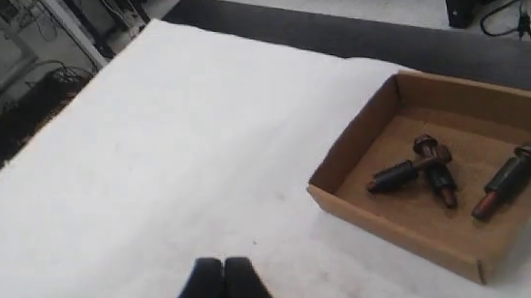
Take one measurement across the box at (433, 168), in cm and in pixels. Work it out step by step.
Physical size ≈ 16.0 cm
Edge pixels: (397, 244), (475, 82)
Apparent size = √((475 − 397)² + (244 − 82)²) = 180 px
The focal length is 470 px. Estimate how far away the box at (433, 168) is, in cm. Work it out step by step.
Distance from the camera = focal length × physical size / apparent size = 470 × 16.0 / 180 = 41.8 cm
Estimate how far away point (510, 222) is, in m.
0.366
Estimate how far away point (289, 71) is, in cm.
59.7
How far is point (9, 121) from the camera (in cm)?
209.1
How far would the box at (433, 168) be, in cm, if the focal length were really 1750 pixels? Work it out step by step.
Distance from the camera = focal length × physical size / apparent size = 1750 × 16.0 / 180 = 155.6 cm
